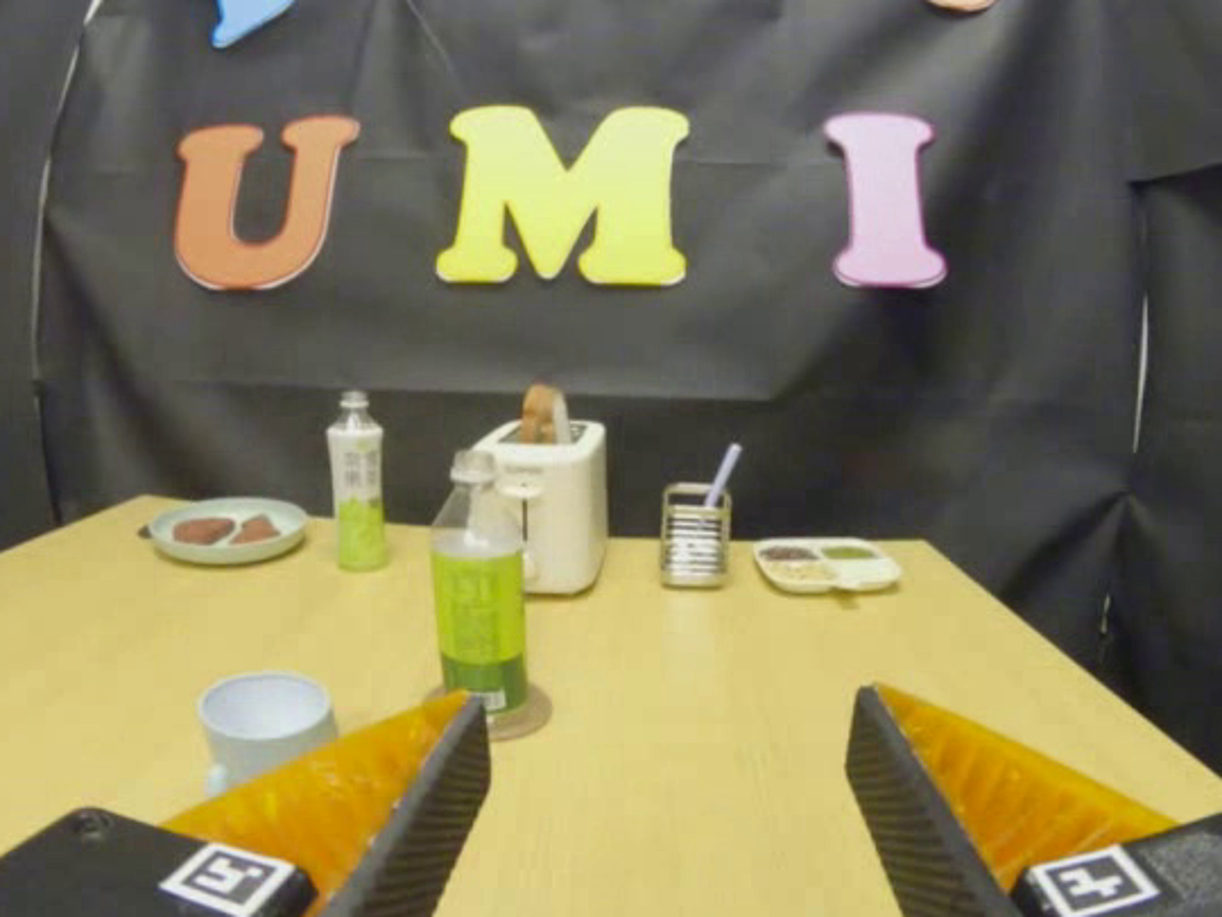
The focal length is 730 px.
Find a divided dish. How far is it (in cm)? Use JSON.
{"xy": [827, 564], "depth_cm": 79.9}
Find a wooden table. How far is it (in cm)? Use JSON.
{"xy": [684, 875], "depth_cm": 30.7}
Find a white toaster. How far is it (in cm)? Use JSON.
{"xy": [553, 499], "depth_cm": 71.6}
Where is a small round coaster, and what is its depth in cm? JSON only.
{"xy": [512, 709], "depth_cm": 47.7}
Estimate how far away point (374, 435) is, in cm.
76.1
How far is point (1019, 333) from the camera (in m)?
1.006
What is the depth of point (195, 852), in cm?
6.5
